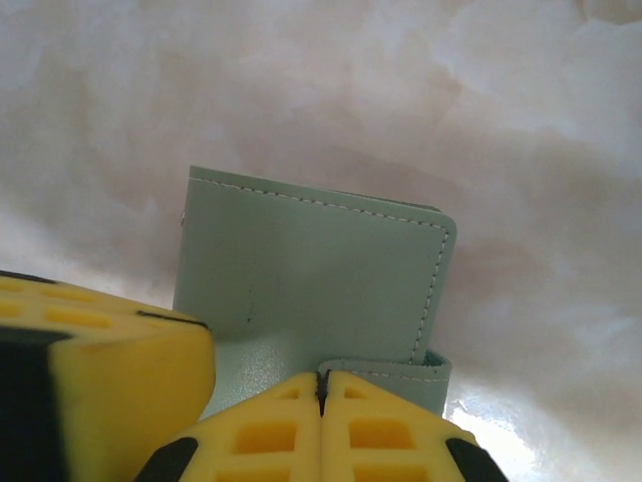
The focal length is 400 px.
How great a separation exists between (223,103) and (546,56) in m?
0.093

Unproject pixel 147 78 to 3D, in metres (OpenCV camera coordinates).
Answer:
(-0.057, -0.055, 0.129)

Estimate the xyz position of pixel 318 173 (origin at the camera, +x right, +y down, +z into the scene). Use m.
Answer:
(-0.001, -0.022, 0.120)

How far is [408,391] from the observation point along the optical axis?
3.95 inches

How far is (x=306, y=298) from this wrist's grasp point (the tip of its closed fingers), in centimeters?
2.3

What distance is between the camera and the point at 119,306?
0.278ft

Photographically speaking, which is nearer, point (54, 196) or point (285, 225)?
point (285, 225)

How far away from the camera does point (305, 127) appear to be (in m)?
0.119

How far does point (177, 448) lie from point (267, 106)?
0.096m

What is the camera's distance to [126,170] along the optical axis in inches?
5.26

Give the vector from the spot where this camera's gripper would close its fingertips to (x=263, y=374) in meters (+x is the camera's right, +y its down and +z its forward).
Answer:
(-0.016, -0.002, 0.009)

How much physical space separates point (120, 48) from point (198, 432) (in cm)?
12.5

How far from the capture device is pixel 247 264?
0.102m

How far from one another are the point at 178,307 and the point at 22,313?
0.149 ft

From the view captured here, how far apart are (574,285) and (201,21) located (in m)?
0.135

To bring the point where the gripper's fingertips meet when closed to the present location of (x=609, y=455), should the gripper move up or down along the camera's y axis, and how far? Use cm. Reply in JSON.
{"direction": "down", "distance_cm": 2.3}

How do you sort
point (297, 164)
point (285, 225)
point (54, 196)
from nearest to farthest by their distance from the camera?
1. point (285, 225)
2. point (297, 164)
3. point (54, 196)

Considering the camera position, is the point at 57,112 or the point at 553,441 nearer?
the point at 553,441

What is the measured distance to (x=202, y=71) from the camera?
12.4 cm

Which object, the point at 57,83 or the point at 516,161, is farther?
the point at 57,83

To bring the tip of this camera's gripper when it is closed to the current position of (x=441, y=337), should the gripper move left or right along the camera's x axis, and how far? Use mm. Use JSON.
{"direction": "right", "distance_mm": 35}

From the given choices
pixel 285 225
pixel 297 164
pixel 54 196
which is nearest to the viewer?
pixel 285 225

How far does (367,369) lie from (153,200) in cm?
8.9

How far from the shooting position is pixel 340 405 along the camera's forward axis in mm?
73

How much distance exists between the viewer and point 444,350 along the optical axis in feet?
0.382

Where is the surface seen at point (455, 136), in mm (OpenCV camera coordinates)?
(38, -31, 110)

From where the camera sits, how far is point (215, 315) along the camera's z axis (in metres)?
0.104
